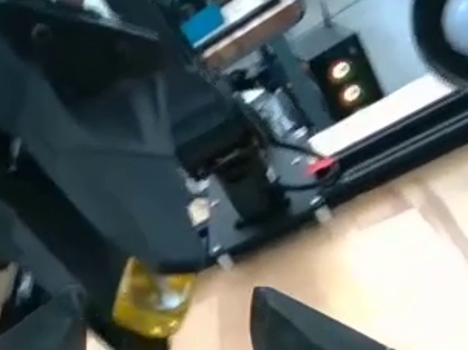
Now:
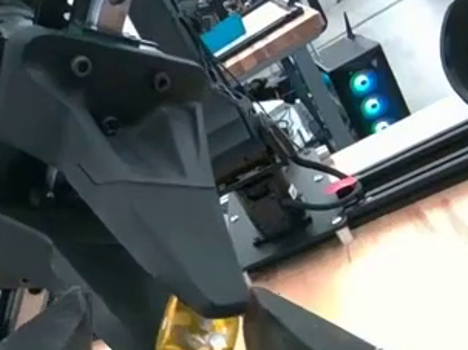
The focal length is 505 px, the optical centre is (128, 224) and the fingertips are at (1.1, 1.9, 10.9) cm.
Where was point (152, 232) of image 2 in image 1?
[109, 195]
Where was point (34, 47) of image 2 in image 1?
out of view
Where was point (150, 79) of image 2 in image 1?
[111, 50]
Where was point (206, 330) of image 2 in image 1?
[162, 288]
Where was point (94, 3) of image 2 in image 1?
out of view
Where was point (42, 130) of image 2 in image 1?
[1, 98]
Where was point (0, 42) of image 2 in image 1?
out of view
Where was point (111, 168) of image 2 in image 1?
[71, 136]
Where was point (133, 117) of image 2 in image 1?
[94, 88]
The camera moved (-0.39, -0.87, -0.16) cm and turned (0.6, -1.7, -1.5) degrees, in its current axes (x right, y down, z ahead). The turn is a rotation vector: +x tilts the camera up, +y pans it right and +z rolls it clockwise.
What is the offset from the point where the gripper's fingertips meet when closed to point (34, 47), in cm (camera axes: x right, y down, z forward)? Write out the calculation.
Match in image 1: out of view, so can't triangulate
Estimated depth ≈ 11.8 cm
Right of the camera = (x - centre x) * depth / focal length = (34 - 128) * 11.8 / 505 = -2.2 cm
Down from the camera = (y - centre y) * depth / focal length = (47 - 224) * 11.8 / 505 = -4.1 cm
Offset = (right, down, depth) - fingertips = (-2.2, -4.1, 11.8) - (1.1, 1.9, 10.9) = (-3.3, -6.0, 0.9) cm
Between the fingers? no
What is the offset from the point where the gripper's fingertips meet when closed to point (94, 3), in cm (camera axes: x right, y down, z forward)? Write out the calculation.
Match in image 1: out of view, so can't triangulate
Estimated depth ≈ 13.9 cm
Right of the camera = (x - centre x) * depth / focal length = (94 - 128) * 13.9 / 505 = -0.9 cm
Down from the camera = (y - centre y) * depth / focal length = (3 - 224) * 13.9 / 505 = -6.1 cm
Offset = (right, down, depth) - fingertips = (-0.9, -6.1, 13.9) - (1.1, 1.9, 10.9) = (-2.0, -8.0, 3.0) cm
Between the fingers? no
